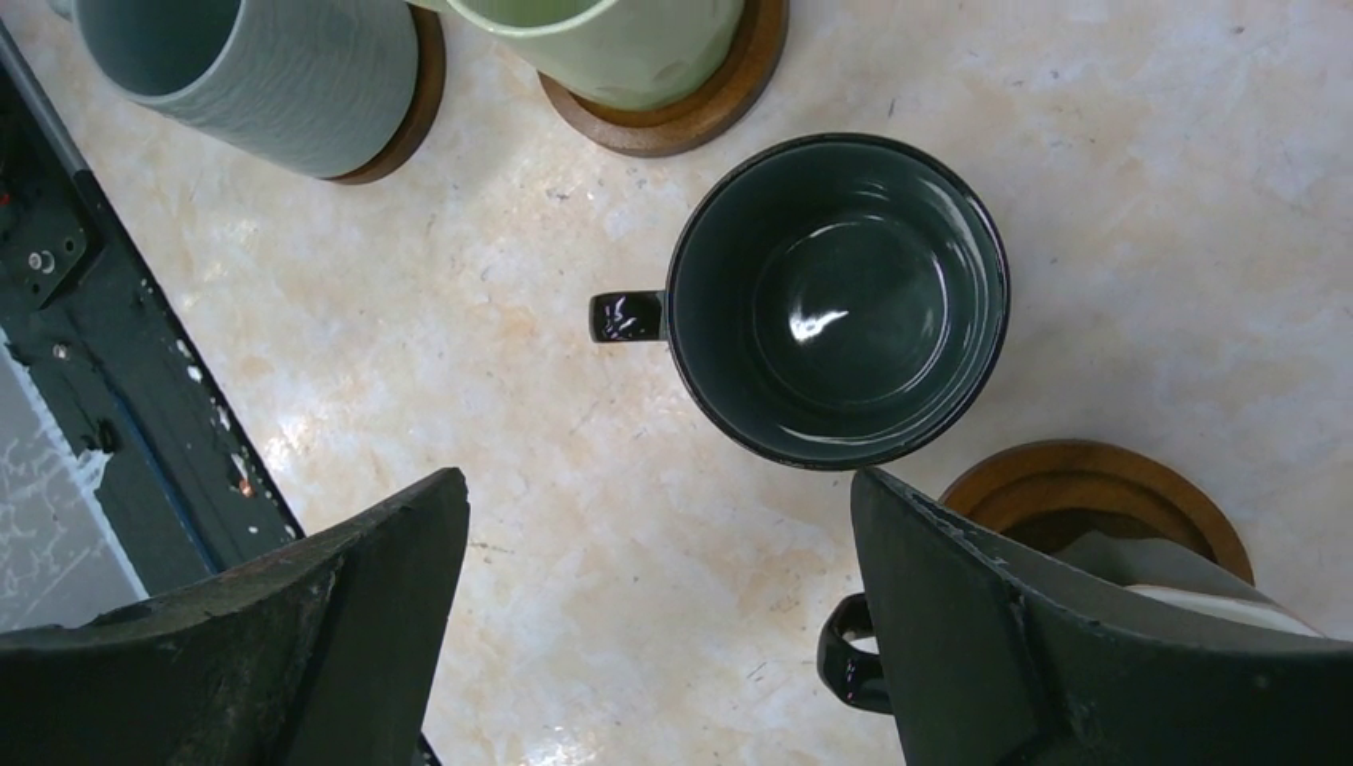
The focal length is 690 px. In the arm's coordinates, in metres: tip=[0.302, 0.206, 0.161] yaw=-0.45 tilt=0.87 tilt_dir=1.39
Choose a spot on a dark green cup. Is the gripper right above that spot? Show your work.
Dark green cup: pixel (828, 315)
Going straight down, the gripper lands at: (767, 422)
Offset right in the image ≈ 0.026 m
Offset up in the image ≈ 0.043 m
Image right, in the arm's axes = (cos(yaw), sin(yaw)) = (cos(-0.45), sin(-0.45)) = (0.900, -0.435)
Image up, in the arm's axes = (-sin(yaw), cos(yaw)) = (0.435, 0.900)
Move = offset right × image right + offset up × image up = 0.026 × (0.900, -0.435) + 0.043 × (0.435, 0.900) = (0.042, 0.027) m
Target = tip + move = (0.302, 0.206) + (0.042, 0.027) = (0.344, 0.233) m
Length of the move = √(0.042² + 0.027²) = 0.050 m
Lined up (within 0.02 m)? 0.050 ≥ 0.02, so no
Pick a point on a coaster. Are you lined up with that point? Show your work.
Coaster: pixel (1055, 490)
Going straight down, the gripper lands at: (767, 422)
Offset right in the image ≈ 0.107 m
Offset up in the image ≈ -0.019 m
Image right, in the arm's axes = (cos(yaw), sin(yaw)) = (cos(-0.45), sin(-0.45)) = (0.900, -0.435)
Image up, in the arm's axes = (-sin(yaw), cos(yaw)) = (0.435, 0.900)
Move = offset right × image right + offset up × image up = 0.107 × (0.900, -0.435) + (-0.019) × (0.435, 0.900) = (0.088, -0.064) m
Target = tip + move = (0.302, 0.206) + (0.088, -0.064) = (0.390, 0.142) m
Length of the move = √(0.088² + (-0.064)²) = 0.109 m
Lined up (within 0.02 m)? 0.109 ≥ 0.02, so no
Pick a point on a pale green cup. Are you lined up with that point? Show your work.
Pale green cup: pixel (632, 51)
Going straight down, the gripper lands at: (767, 422)
Offset right in the image ≈ -0.033 m
Offset up in the image ≈ 0.126 m
Image right, in the arm's axes = (cos(yaw), sin(yaw)) = (cos(-0.45), sin(-0.45)) = (0.900, -0.435)
Image up, in the arm's axes = (-sin(yaw), cos(yaw)) = (0.435, 0.900)
Move = offset right × image right + offset up × image up = -0.033 × (0.900, -0.435) + 0.126 × (0.435, 0.900) = (0.025, 0.128) m
Target = tip + move = (0.302, 0.206) + (0.025, 0.128) = (0.327, 0.334) m
Length of the move = √(0.025² + 0.128²) = 0.130 m
Lined up (within 0.02 m)? 0.130 ≥ 0.02, so no
